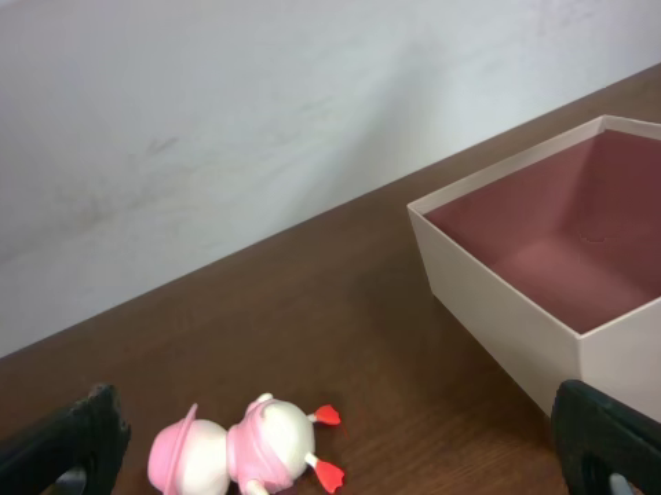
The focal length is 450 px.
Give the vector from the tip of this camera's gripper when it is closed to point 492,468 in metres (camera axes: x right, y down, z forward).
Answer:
(0.090, 0.092, 0.155)

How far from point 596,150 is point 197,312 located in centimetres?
44.1

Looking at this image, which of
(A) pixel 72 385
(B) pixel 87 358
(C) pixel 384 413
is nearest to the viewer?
(C) pixel 384 413

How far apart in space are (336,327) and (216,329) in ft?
0.48

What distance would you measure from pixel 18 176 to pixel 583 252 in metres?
0.61

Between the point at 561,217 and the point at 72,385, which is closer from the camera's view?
the point at 561,217

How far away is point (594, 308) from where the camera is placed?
31.8 cm

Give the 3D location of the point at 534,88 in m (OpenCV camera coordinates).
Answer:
(0.305, -0.238, 0.656)

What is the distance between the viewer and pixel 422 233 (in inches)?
13.91

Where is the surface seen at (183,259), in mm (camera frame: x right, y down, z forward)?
(-202, 16, 623)

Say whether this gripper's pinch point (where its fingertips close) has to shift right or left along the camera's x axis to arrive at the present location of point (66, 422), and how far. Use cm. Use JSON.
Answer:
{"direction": "left", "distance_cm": 4.7}

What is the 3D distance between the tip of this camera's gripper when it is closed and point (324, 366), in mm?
285

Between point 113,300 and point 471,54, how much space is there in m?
0.60

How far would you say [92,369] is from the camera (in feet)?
1.65

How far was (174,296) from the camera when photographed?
58.7 cm

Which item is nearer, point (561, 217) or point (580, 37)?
point (561, 217)

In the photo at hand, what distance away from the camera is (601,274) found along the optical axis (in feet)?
1.13

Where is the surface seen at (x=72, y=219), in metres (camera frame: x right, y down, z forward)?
(-0.323, -0.035, 0.567)

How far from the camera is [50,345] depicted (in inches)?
23.18

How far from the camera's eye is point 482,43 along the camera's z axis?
609 millimetres

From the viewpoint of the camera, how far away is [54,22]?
1.591ft

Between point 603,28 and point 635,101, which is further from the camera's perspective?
point 603,28

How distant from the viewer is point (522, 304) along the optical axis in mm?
233

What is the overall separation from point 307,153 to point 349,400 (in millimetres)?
370

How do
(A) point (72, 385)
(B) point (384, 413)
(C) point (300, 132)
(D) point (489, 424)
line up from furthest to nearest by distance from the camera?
(C) point (300, 132), (A) point (72, 385), (B) point (384, 413), (D) point (489, 424)

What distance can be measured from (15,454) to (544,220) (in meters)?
0.41

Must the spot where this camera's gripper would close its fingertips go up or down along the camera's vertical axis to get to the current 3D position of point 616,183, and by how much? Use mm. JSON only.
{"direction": "up", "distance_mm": 89}
